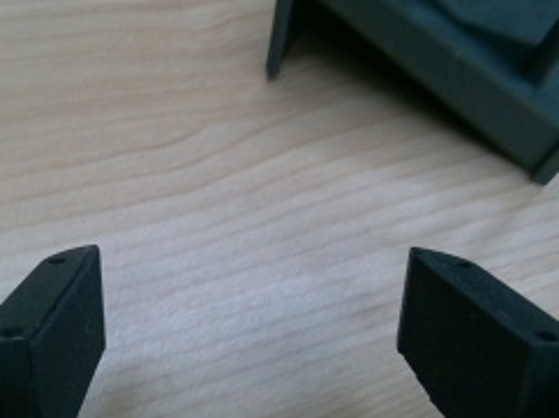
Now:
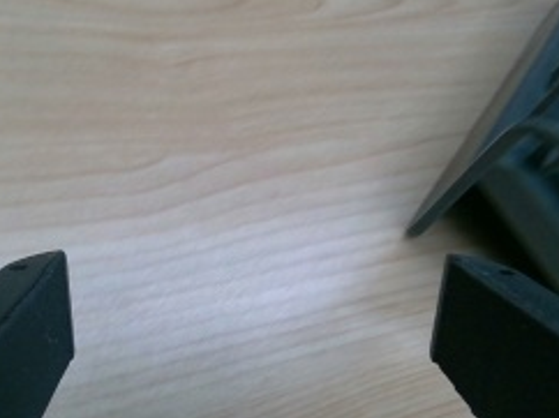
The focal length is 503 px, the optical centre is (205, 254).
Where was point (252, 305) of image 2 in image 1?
[315, 285]
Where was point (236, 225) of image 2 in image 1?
[289, 194]
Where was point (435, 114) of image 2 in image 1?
hidden
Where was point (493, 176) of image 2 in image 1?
moved
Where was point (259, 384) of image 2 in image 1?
[330, 376]
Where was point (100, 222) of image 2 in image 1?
[134, 206]
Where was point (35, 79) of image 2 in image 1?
[58, 62]
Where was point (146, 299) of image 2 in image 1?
[191, 286]
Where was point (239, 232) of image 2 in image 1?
[292, 202]
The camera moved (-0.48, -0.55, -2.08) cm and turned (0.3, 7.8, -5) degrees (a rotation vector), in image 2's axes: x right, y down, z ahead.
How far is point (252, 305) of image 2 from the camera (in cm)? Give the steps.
In image 1: (315, 285)
Lens distortion: small
Corrected for the turn = (315, 285) rotated by (-0.3, -7.8, 5) degrees = (242, 293)
Parallax in y = 293 - 305 = -12 px
Pixels from centre = 293 - 254 = 39 px
Depth = (focal length * move down - pixels from centre * move ahead) / parallax = (503 * (-0.55) - 39 * (-2.08)) / (-12) = (-276.65 - (-81.12)) / (-12) = -195.53 / (-12) = 16.3 cm
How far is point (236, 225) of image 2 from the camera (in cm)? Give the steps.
In image 1: (289, 194)
Lens distortion: small
Corrected for the turn = (289, 194) rotated by (-0.3, -7.8, 5) degrees = (225, 202)
Parallax in y = 202 - 225 = -23 px
Pixels from centre = 202 - 254 = -52 px
Depth = (focal length * move down - pixels from centre * move ahead) / parallax = (503 * (-0.55) - (-52) * (-2.08)) / (-23) = (-276.65 - 108.16) / (-23) = -384.81 / (-23) = 16.7 cm
